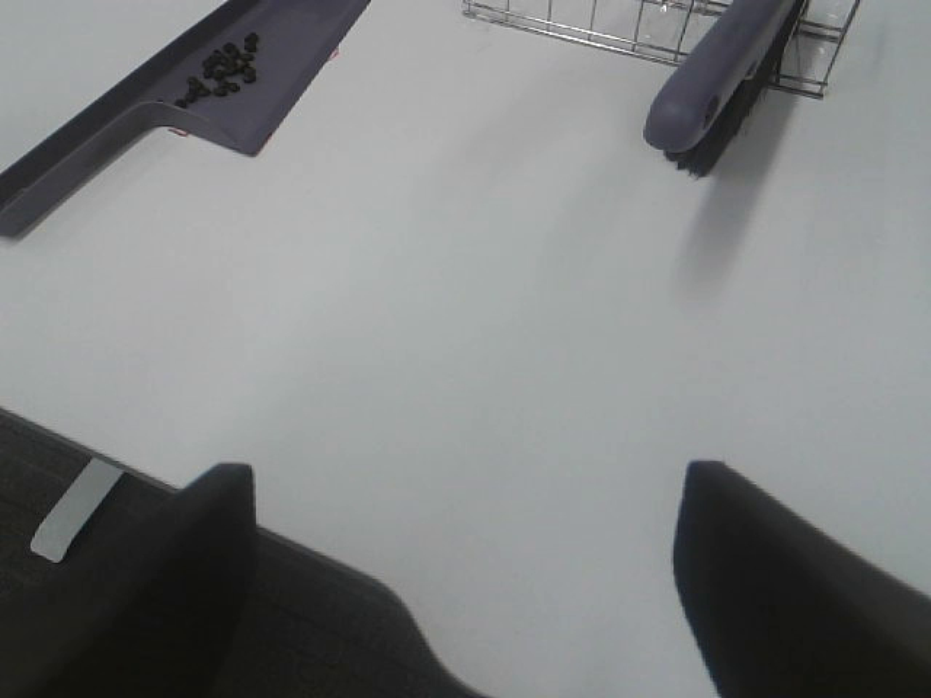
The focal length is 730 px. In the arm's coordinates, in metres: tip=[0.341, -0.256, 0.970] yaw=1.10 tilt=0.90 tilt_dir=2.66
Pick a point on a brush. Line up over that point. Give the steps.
Brush: pixel (700, 109)
Where the gripper would land: (447, 672)
Offset right in the image ~ 0.117 m
Offset up in the image ~ 0.229 m
Image right, in the arm's axes = (cos(yaw), sin(yaw)) = (cos(1.10), sin(1.10)) = (0.454, 0.891)
Image up, in the arm's axes = (-sin(yaw), cos(yaw)) = (-0.891, 0.454)
Move = offset right * image right + offset up * image up = 0.117 * (0.454, 0.891) + 0.229 * (-0.891, 0.454) = (-0.151, 0.208) m
New position = tip + move = (0.341, -0.256) + (-0.151, 0.208) = (0.190, -0.048) m
Length of the move = sqrt((-0.151)**2 + 0.208**2) = 0.257 m
Already lined up (within 0.02 m)? 0.257 >= 0.02, so no
